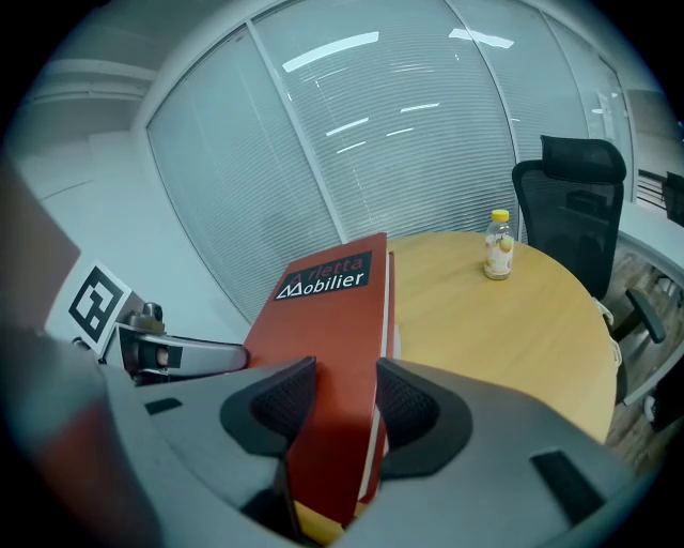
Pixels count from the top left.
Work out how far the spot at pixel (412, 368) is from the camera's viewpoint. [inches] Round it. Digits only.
3

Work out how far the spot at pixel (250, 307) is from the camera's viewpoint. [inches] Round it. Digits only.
49

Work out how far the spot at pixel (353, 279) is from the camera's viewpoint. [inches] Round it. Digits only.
6

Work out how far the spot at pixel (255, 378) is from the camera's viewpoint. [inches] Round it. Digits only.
3

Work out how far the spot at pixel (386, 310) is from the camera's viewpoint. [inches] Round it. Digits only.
5

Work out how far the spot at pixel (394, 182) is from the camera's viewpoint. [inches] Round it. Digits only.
29

